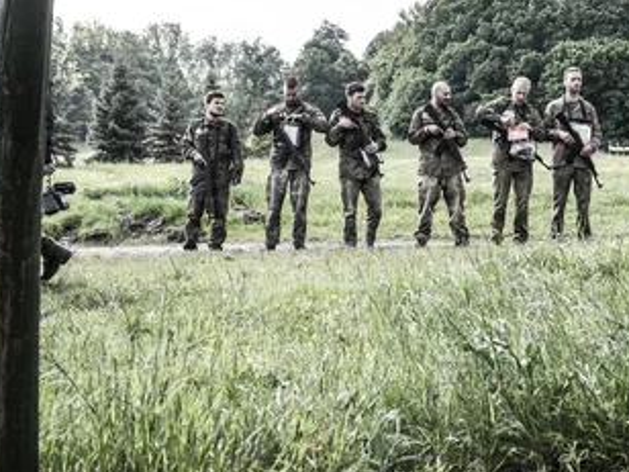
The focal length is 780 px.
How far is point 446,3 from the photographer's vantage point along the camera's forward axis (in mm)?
71026

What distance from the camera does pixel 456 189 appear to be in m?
12.0

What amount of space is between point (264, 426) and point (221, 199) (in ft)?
34.0

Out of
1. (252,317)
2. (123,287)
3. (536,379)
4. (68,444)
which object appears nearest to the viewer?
(68,444)

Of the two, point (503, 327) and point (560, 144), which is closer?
point (503, 327)

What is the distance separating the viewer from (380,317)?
403cm

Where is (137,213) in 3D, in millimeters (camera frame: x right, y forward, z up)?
(-3763, 17563, 516)

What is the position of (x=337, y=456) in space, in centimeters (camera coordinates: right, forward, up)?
(8, 253, -69)

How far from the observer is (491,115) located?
11.2m

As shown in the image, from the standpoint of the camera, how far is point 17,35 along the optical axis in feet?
6.44

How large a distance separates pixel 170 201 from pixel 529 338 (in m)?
15.4

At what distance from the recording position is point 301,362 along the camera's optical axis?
349 centimetres

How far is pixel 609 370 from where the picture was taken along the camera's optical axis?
2.93 meters

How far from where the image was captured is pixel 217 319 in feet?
16.5

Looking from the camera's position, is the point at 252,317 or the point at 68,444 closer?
the point at 68,444

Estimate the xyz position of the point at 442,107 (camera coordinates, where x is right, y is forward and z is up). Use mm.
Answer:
(1959, 11758, 1975)

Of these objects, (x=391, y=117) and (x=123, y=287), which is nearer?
(x=123, y=287)

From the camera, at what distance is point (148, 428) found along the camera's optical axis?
2.38 metres

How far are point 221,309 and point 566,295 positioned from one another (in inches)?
89.2

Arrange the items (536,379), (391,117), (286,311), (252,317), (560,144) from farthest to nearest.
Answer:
(391,117)
(560,144)
(286,311)
(252,317)
(536,379)

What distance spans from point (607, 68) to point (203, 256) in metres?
54.2

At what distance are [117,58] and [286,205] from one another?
82.3 feet

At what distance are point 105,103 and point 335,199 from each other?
72.3 feet
